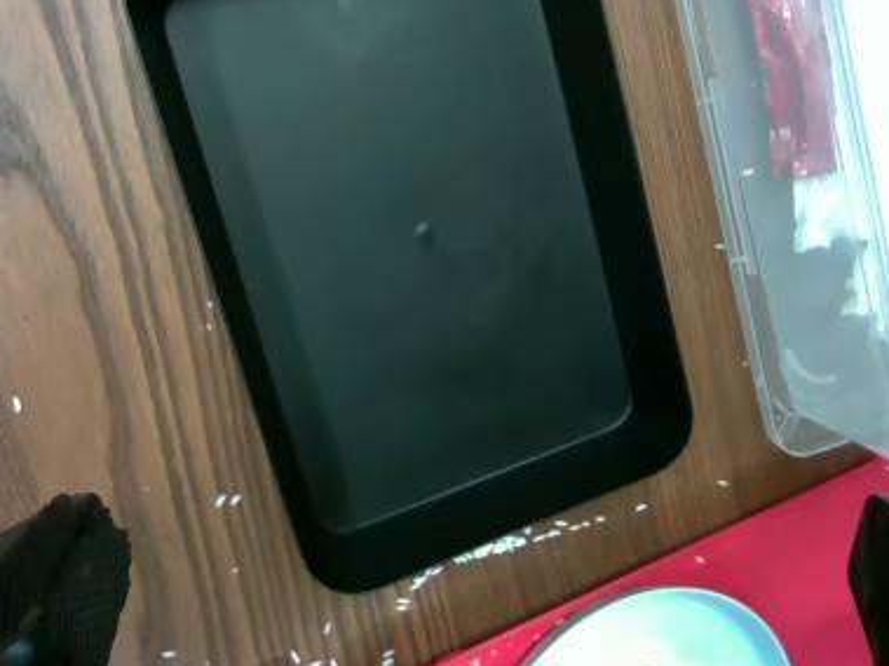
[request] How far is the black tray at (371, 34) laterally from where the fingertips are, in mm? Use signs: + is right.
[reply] -52
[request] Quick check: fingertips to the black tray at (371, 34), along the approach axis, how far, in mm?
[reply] 281
